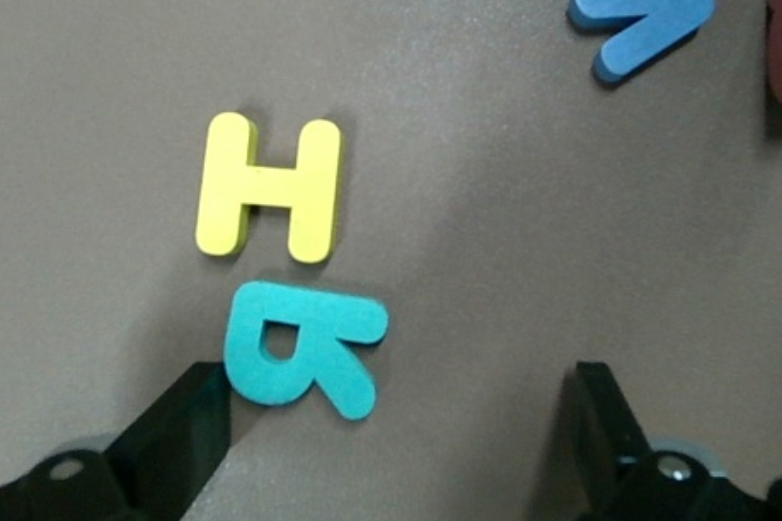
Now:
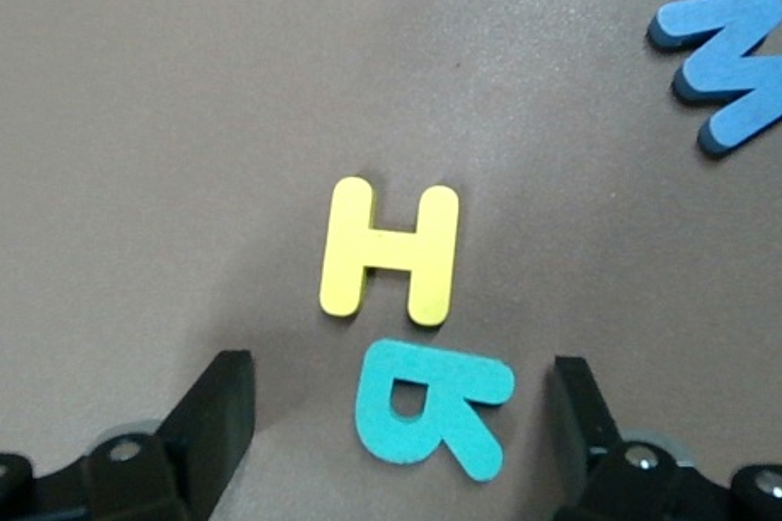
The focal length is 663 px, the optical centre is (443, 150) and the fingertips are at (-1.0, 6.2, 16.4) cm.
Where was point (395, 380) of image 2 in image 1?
[265, 322]
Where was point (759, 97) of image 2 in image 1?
[651, 24]
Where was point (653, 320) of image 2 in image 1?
[543, 253]
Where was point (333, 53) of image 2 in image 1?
out of view
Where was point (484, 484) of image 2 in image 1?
[358, 423]
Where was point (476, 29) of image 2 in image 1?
out of view
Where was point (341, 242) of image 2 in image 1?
[218, 180]
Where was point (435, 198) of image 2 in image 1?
[315, 133]
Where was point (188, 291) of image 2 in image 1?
[62, 236]
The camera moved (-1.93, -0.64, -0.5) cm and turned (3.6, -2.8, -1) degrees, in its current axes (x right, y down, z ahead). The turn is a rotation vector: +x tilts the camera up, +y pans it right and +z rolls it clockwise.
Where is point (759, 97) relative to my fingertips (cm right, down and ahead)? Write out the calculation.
Same point in image 1: (651, 24)
Lens distortion: small
Corrected for the turn = (651, 24) rotated by (-3.6, 2.8, 1) degrees = (687, 69)
Parallax in x = 687 - 759 = -72 px
Pixels from centre = 687 - 443 = 244 px
Depth = (focal length × move right - pixels from centre × move ahead) / parallax = (663 × (-1.93) - 244 × (-0.5)) / (-72) = (-1279.59 - (-122)) / (-72) = -1157.59 / (-72) = 16.1 cm
Right of the camera = (x - centre x) × depth / focal length = (759 - 443) × 16.1 / 663 = 7.7 cm
Down from the camera = (y - centre y) × depth / focal length = (97 - 150) × 16.1 / 663 = -1.3 cm
From the fingertips = (right, down, depth) - fingertips = (7.7, -1.3, 16.1) - (-1.0, 6.2, 16.4) = (8.7, -7.5, -0.3) cm
If I closed now, would that point be between the fingertips? no
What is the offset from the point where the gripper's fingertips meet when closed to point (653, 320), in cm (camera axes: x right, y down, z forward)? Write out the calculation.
Same point in image 1: (543, 253)
Lens distortion: small
Corrected for the turn = (543, 253) rotated by (-3.6, 2.8, 1) degrees = (576, 299)
Parallax in x = 576 - 653 = -77 px
Pixels from centre = 576 - 443 = 133 px
Depth = (focal length × move right - pixels from centre × move ahead) / parallax = (663 × (-1.93) - 133 × (-0.5)) / (-77) = (-1279.59 - (-66.5)) / (-77) = -1213.09 / (-77) = 15.8 cm
Right of the camera = (x - centre x) × depth / focal length = (653 - 443) × 15.8 / 663 = 5.0 cm
Down from the camera = (y - centre y) × depth / focal length = (320 - 150) × 15.8 / 663 = 4.1 cm
From the fingertips = (right, down, depth) - fingertips = (5.0, 4.1, 15.8) - (-1.0, 6.2, 16.4) = (6.0, -2.1, -0.6) cm
If I closed now, would that point be between the fingertips? no
